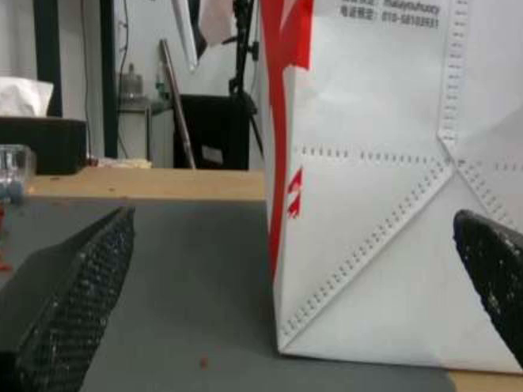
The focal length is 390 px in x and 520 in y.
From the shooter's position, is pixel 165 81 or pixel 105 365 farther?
pixel 165 81

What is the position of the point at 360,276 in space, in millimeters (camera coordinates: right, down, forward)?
(60, 37, 233)

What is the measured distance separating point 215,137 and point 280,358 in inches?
95.89

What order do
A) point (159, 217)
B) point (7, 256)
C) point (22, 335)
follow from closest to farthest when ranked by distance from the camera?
point (22, 335)
point (7, 256)
point (159, 217)

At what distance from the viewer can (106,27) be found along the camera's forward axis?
128.8 cm

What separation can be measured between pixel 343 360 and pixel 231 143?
223.8cm

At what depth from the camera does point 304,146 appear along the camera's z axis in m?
0.220

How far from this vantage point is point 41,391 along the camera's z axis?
7.4cm

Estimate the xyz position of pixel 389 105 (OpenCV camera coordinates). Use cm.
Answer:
(7.3, -3.9, 21.8)

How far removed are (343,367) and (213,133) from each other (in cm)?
245.5

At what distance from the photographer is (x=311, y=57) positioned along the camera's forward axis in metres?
0.213

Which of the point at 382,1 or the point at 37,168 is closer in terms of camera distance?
the point at 382,1

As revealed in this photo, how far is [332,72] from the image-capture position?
21.5cm

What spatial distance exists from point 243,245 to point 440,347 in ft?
0.753

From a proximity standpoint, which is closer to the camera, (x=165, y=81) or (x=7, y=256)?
(x=7, y=256)

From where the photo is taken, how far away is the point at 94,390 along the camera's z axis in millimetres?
219

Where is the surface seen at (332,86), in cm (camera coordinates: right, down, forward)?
(4.0, -4.6, 21.6)

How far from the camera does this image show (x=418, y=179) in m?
0.225

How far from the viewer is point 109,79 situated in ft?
4.398

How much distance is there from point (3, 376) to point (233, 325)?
219 millimetres

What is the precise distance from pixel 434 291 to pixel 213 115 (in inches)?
97.39

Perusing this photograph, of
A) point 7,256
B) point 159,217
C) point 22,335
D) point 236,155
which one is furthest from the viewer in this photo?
point 236,155

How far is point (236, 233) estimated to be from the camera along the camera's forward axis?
46.0cm
